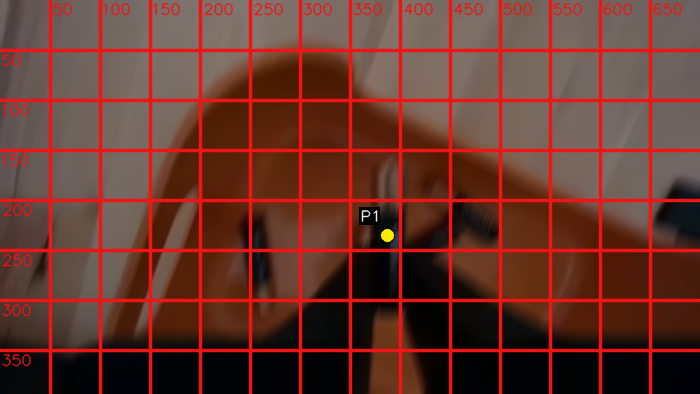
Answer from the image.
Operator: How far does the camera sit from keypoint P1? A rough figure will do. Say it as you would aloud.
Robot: eighty-eight millimetres
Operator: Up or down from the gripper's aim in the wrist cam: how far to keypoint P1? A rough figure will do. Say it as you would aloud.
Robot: up seventeen millimetres
